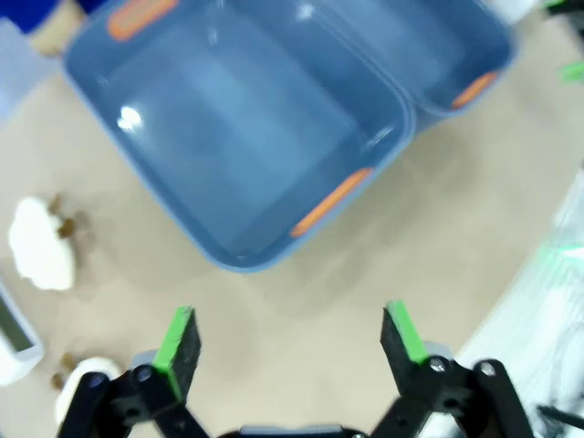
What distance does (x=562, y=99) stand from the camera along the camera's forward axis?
1.356ft

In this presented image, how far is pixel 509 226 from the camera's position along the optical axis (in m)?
0.372

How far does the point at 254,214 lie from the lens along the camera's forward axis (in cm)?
33.3

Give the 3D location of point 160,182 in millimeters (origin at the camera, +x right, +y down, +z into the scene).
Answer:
(-144, -57, 319)

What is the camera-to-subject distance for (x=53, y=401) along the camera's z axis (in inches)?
10.98

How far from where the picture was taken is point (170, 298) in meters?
0.315

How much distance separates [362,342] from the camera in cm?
33.6

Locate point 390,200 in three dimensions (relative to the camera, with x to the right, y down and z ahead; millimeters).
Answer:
(102, -40, 354)

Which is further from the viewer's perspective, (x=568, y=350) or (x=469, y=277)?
(x=568, y=350)

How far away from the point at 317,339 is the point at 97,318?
0.238 m

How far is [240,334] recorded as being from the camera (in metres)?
0.321

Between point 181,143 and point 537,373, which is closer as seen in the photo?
point 181,143

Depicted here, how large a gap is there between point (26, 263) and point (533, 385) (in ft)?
5.925

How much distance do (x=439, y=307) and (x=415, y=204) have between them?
0.122 m

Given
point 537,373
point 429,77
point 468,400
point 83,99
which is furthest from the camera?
point 537,373

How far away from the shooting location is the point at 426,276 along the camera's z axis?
1.152 ft

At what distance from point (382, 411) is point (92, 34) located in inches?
20.45

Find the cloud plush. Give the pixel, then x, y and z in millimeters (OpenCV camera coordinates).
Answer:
[41, 241], at (-294, 6, 297)
